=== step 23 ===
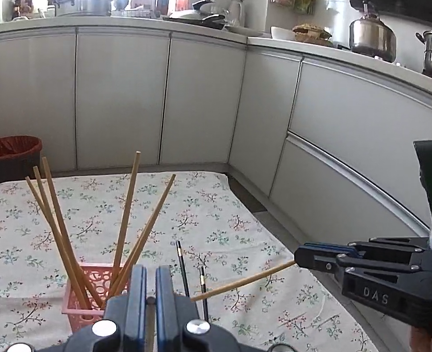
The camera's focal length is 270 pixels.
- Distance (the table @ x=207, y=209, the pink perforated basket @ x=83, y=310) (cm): 42.3
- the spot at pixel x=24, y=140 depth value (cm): 89.3
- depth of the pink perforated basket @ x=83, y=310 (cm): 22.1
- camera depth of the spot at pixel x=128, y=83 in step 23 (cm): 108.9
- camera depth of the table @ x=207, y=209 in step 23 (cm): 62.6
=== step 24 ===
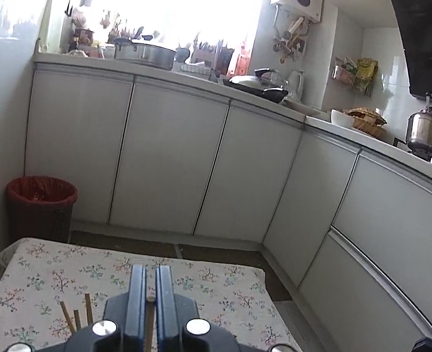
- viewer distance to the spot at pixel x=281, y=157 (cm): 129.5
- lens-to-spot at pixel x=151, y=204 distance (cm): 115.9
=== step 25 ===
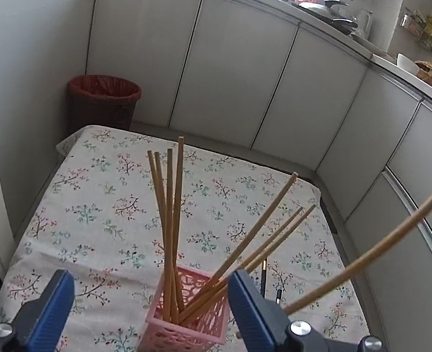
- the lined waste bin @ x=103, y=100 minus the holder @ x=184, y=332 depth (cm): 57.2
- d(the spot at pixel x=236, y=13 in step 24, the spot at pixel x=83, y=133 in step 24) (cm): 129.6
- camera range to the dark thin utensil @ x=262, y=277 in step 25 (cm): 42.1
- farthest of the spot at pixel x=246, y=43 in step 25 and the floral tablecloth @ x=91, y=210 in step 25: spot at pixel x=246, y=43 in step 25
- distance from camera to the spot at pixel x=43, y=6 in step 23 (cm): 115.3
